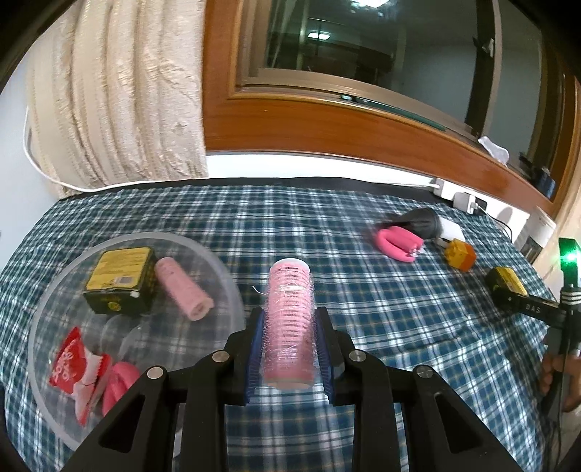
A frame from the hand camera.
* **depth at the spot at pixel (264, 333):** 10.5 centimeters.
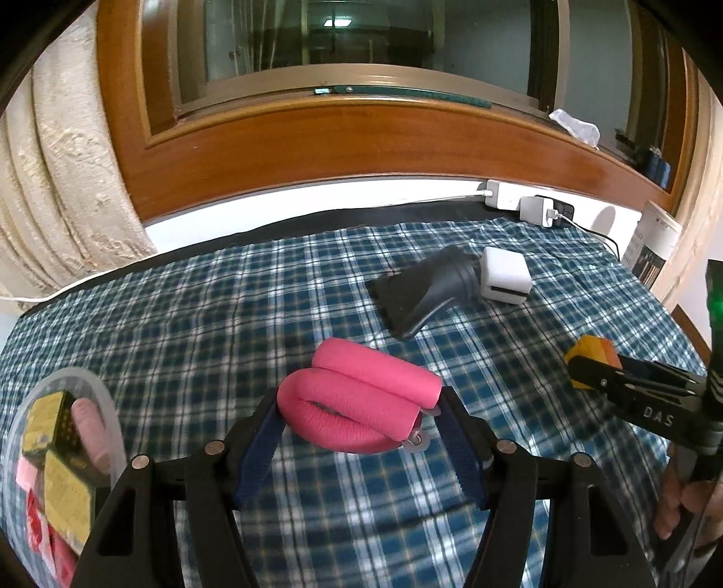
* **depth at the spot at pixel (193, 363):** 19.1 centimeters.
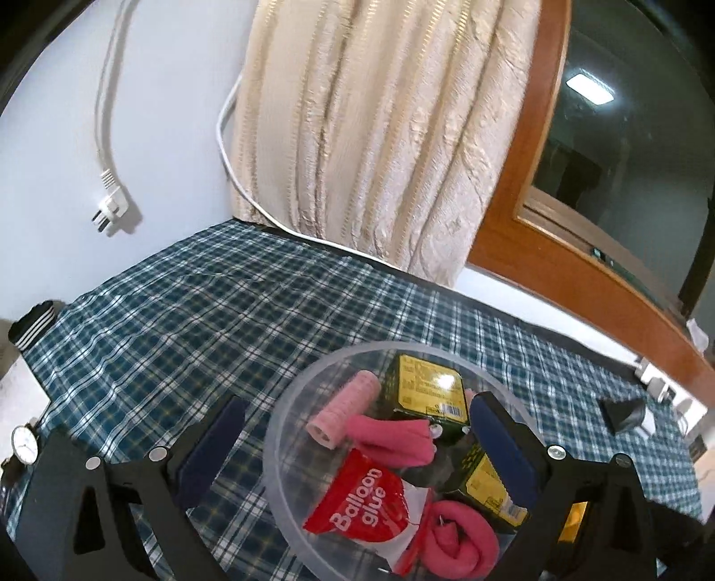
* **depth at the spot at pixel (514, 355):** 34.1 centimeters.
